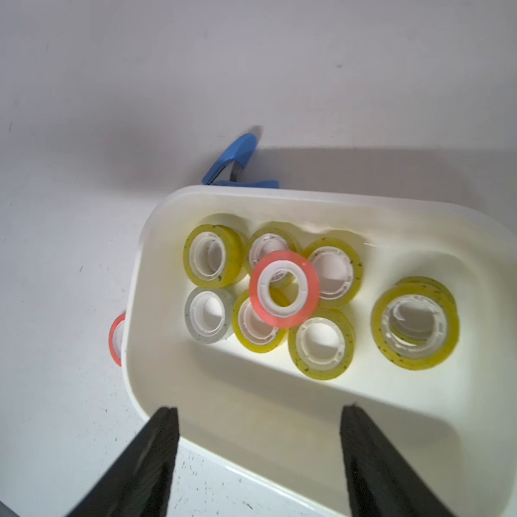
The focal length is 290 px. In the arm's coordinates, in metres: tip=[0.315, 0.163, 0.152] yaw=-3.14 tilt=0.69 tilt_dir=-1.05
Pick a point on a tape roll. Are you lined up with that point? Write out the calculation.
Tape roll: pixel (415, 318)
Where the gripper would land if lowered vertically: (325, 348)
Offset right in the image ≈ 0.062 m
Offset up in the image ≈ 0.025 m
Image right, in the arm's axes = (cos(yaw), sin(yaw)) = (cos(-3.14), sin(-3.14)) = (-1.000, -0.002)
Image up, in the arm's axes = (-sin(yaw), cos(yaw)) = (0.002, -1.000)
Move = offset right × image right + offset up × image up = 0.062 × (-1.000, -0.002) + 0.025 × (0.002, -1.000) = (-0.062, -0.025) m
New position = tip + move = (0.315, 0.163) + (-0.062, -0.025) = (0.253, 0.138) m
Distance to move = √((-0.062)² + (-0.025)²) = 0.067 m
Lined up (within 0.02 m)? 0.067 ≥ 0.02, so no
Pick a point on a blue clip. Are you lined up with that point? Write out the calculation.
Blue clip: pixel (234, 158)
Where the gripper would land if lowered vertically: (325, 348)
Offset right in the image ≈ -0.072 m
Offset up in the image ≈ 0.147 m
Image right, in the arm's axes = (cos(yaw), sin(yaw)) = (cos(-3.14), sin(-3.14)) = (-1.000, -0.002)
Image up, in the arm's axes = (-sin(yaw), cos(yaw)) = (0.002, -1.000)
Move = offset right × image right + offset up × image up = -0.072 × (-1.000, -0.002) + 0.147 × (0.002, -1.000) = (0.072, -0.147) m
New position = tip + move = (0.315, 0.163) + (0.072, -0.147) = (0.387, 0.016) m
Distance to move = √(0.072² + (-0.147)²) = 0.164 m
Lined up (within 0.02 m)? 0.164 ≥ 0.02, so no
